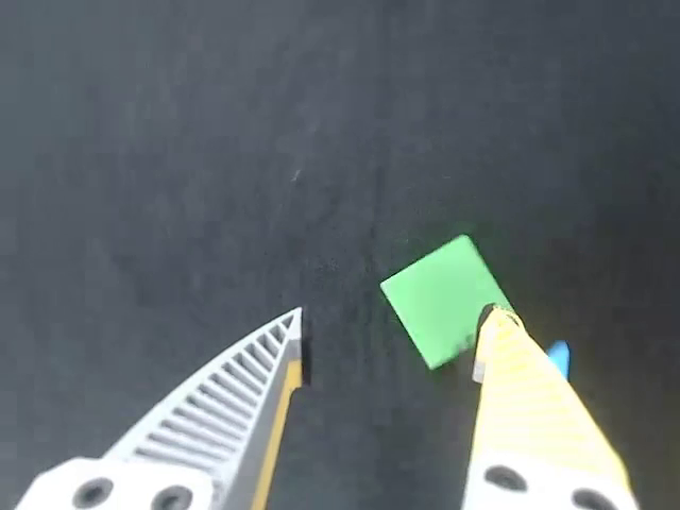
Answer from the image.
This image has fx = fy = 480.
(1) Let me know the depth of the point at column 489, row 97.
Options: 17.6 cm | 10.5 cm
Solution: 17.6 cm
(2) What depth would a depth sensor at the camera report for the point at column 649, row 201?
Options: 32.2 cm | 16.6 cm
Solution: 16.6 cm
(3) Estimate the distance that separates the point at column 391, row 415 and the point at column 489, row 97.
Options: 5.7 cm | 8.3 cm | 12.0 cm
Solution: 12.0 cm
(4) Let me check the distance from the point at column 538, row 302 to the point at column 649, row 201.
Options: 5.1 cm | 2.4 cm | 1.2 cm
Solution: 5.1 cm
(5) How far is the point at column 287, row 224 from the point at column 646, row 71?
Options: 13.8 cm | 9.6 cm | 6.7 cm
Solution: 13.8 cm
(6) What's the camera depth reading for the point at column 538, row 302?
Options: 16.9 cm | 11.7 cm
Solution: 16.9 cm
